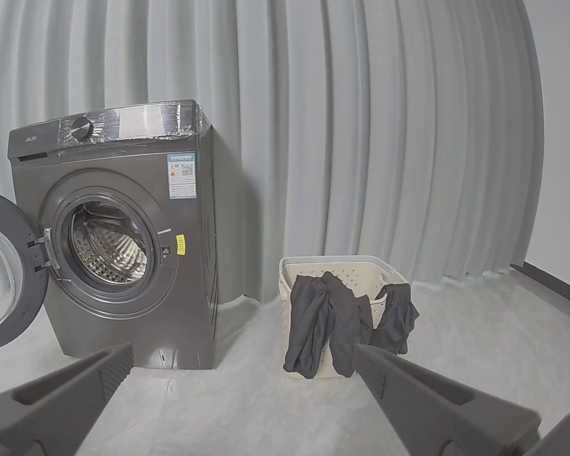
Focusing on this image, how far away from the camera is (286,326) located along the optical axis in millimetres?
728

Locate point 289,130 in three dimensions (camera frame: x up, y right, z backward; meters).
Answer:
(0.433, 0.029, -1.031)

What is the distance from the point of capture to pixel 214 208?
0.96m

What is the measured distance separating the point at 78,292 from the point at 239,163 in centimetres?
79.1

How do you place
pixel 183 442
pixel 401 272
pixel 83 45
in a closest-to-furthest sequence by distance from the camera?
1. pixel 183 442
2. pixel 83 45
3. pixel 401 272

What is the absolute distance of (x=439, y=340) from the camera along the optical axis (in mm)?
932

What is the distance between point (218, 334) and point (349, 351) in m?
0.56

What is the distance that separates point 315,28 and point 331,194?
74.1 cm

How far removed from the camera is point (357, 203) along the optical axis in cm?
109.7

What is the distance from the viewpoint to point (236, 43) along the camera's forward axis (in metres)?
0.87

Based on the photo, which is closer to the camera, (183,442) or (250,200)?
(183,442)

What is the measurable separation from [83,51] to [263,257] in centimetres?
127.2

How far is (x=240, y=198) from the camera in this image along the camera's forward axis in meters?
1.04

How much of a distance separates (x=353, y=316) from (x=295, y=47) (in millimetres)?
1066

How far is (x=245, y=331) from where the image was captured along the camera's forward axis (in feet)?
3.18

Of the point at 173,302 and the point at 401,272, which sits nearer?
the point at 173,302

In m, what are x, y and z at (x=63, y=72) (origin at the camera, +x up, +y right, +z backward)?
(0.756, -1.007, -0.700)

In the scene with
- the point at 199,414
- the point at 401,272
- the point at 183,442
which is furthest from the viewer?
the point at 401,272

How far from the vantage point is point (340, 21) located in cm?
87.8

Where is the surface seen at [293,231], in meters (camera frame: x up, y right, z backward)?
(-0.014, 0.039, -1.151)

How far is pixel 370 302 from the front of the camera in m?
0.67

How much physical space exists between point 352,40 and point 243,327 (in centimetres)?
135.1

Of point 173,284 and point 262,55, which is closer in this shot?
point 173,284
